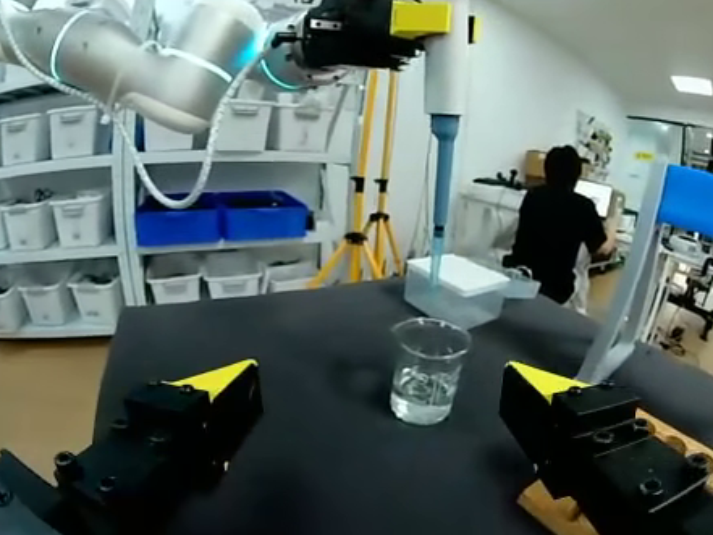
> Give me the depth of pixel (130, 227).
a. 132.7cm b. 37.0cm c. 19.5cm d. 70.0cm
a
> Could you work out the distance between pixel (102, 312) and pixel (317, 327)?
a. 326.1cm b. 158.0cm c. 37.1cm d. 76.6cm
b
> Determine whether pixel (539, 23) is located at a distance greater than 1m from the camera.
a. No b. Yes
b
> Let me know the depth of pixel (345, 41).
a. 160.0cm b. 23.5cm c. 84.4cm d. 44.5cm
b
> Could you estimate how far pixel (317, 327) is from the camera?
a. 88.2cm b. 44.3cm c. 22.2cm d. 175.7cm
b
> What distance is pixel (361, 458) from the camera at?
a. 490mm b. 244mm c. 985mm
b
